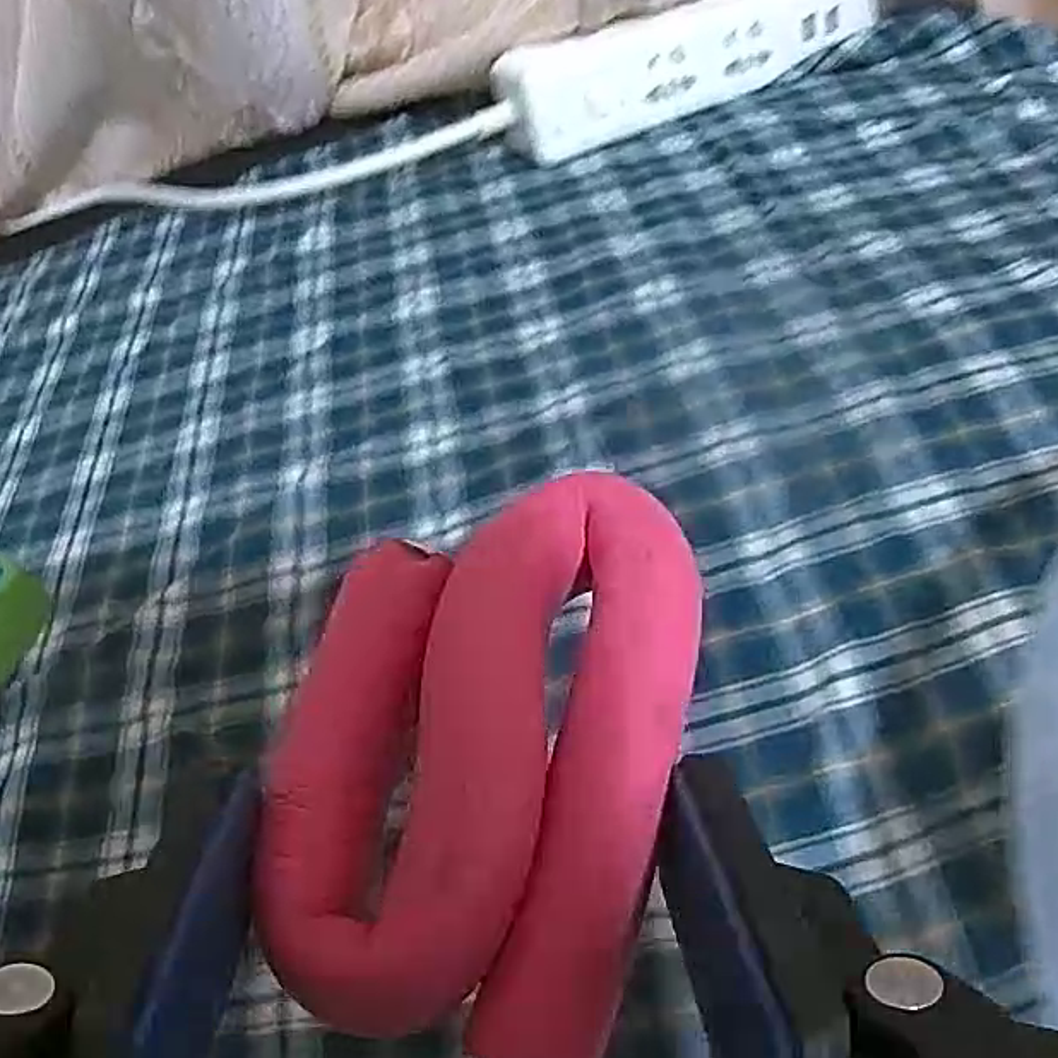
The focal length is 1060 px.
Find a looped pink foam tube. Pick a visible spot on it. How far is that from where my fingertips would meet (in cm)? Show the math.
Where the fingertips would meet: pixel (479, 801), depth ≈ 12.9 cm
Looped pink foam tube: pixel (524, 861), depth ≈ 10.9 cm
Ahead = object depth − fingertip depth = 10.9 − 12.9 = -2.0 cm
Right of the fingertips ≈ 0.5 cm
Down from the fingertips ≈ 0.1 cm
Straight-line distance = √(ahead² + right² + down²) = √((-2.0)² + 0.5² + 0.1²) = 2.1 cm
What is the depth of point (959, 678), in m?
0.19
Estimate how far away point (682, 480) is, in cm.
25.7
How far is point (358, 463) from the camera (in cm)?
29.7
